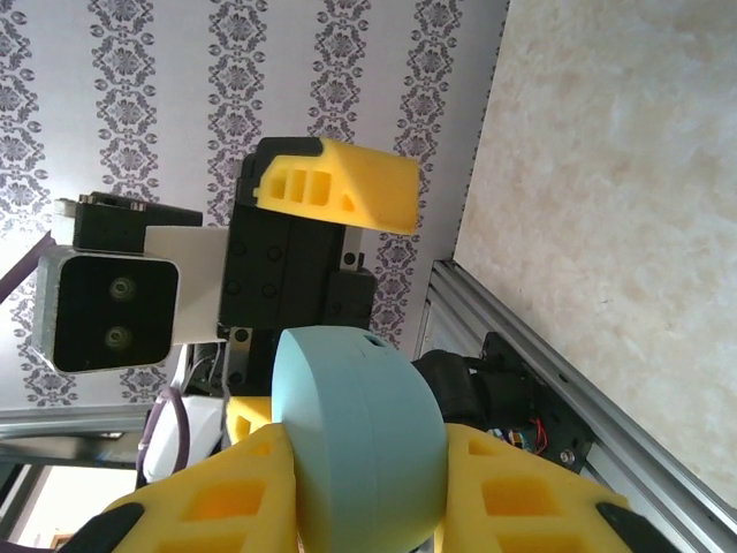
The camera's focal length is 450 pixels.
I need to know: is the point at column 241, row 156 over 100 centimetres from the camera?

No.

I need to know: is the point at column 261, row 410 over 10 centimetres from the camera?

Yes.

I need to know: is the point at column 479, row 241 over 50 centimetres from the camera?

Yes.

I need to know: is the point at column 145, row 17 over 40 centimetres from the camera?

Yes.

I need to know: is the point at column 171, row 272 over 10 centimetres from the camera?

Yes.

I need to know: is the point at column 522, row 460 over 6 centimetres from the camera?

Yes.

